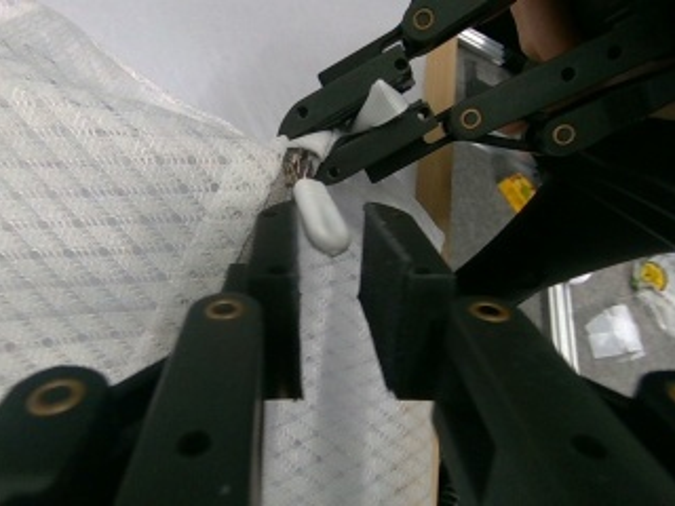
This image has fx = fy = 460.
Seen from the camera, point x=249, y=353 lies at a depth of 6.3 centimeters.
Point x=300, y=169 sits 12.8 centimeters from the camera.
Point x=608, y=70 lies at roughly 11.5 centimeters from the camera.
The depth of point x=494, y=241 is 35.8 centimeters.
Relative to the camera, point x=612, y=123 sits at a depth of 12.0 centimeters.
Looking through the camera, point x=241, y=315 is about 7.1 centimeters away.
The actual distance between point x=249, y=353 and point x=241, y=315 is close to 1.0 centimeters.
